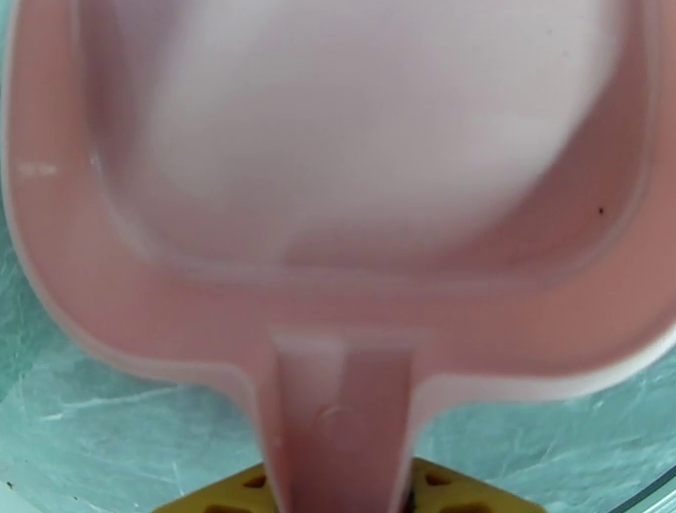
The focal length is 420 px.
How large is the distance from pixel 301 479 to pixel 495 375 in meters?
0.037

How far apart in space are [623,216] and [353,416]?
6.5cm

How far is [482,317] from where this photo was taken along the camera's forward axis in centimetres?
7.1

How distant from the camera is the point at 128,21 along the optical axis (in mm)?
74

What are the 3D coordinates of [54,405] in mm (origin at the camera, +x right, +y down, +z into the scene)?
(-140, 71, 157)

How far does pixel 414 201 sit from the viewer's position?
0.081 metres

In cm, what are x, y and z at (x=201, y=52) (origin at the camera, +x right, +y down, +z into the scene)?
(-2.9, -4.2, 7.6)

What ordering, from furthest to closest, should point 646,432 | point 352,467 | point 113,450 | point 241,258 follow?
1. point 113,450
2. point 646,432
3. point 241,258
4. point 352,467

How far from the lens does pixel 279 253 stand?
8.9 centimetres

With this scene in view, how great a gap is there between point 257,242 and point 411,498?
2.43 inches

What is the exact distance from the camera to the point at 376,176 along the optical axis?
80mm

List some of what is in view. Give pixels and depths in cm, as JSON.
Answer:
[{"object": "pan", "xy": [361, 156], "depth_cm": 7.9}]

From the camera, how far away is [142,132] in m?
0.084

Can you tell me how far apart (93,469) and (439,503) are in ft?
0.698

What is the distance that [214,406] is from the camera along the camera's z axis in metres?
0.135

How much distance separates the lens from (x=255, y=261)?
0.297 feet

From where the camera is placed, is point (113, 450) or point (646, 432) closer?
point (646, 432)

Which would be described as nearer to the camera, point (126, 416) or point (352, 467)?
point (352, 467)
